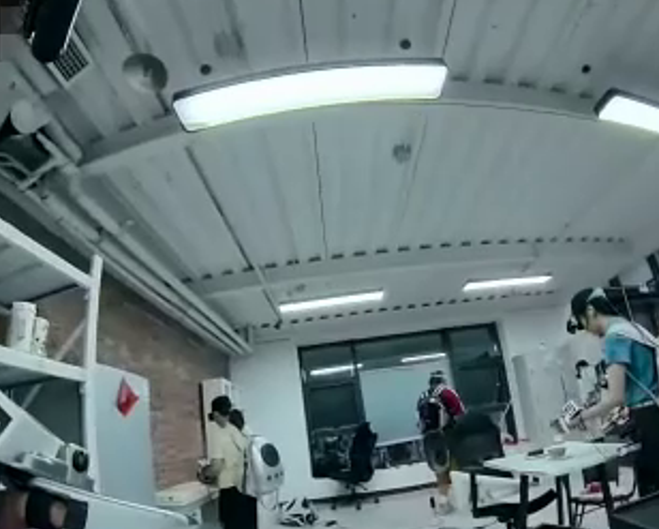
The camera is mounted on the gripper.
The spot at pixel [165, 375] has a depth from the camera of 2.8 m.
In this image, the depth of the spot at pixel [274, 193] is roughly 2.5 m.
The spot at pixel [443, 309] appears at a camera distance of 4.5 m.
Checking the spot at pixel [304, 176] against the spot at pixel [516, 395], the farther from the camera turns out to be the spot at pixel [516, 395].
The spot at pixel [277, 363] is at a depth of 4.2 m.
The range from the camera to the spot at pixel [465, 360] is 4.2 m.
